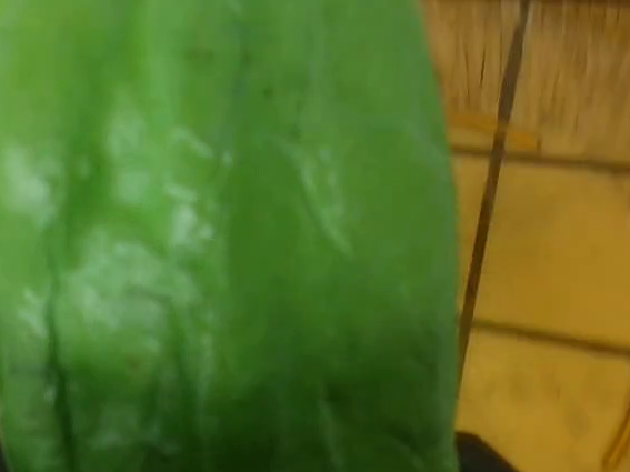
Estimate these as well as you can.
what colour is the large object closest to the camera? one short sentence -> It's bright green.
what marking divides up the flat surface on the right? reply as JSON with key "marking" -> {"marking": "dark lines"}
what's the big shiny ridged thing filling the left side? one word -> Gourd
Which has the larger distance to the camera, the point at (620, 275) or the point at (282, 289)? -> The point at (620, 275) is more distant.
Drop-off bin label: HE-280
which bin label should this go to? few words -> Bin HE-280
